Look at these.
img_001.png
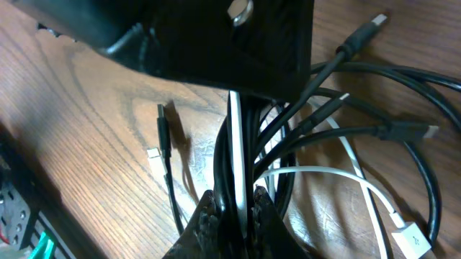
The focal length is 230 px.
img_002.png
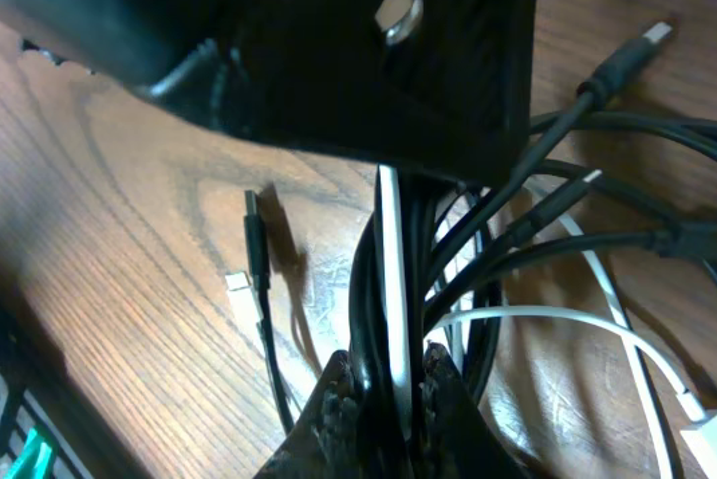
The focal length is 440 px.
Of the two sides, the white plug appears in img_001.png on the right.
